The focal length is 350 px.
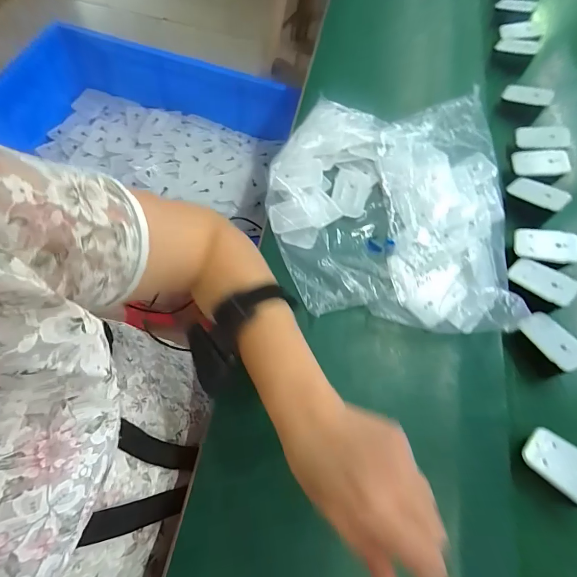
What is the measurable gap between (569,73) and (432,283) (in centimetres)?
125.5

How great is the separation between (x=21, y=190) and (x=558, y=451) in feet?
1.509

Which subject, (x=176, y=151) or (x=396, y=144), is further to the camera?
(x=176, y=151)

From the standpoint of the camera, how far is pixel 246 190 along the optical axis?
2.249 feet

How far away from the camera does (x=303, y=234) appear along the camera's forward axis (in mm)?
428

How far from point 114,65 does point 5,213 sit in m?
0.760

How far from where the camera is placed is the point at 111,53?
0.713 meters

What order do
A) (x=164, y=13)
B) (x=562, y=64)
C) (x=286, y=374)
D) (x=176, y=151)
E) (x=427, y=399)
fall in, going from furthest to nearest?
(x=164, y=13), (x=562, y=64), (x=176, y=151), (x=427, y=399), (x=286, y=374)

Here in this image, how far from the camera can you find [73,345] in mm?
183

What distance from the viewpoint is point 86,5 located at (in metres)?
1.582

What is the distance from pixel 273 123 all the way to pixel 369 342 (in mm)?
602

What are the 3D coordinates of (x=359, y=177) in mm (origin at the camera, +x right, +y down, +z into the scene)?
(95, -148, 466)

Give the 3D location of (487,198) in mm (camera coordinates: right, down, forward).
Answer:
(256, -115, 448)

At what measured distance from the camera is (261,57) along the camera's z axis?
1568 millimetres

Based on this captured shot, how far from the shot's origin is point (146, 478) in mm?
330

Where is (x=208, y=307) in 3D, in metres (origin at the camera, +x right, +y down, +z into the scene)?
(-0.074, 0.018, 0.320)

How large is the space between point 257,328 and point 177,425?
7.23 inches

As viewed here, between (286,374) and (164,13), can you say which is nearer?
(286,374)

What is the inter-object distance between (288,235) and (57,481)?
0.318 m

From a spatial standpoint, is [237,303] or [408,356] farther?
[408,356]

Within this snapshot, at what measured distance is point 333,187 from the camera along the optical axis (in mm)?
461

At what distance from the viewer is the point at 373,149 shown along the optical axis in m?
0.474

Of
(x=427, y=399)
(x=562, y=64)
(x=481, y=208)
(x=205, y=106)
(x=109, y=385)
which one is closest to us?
(x=109, y=385)
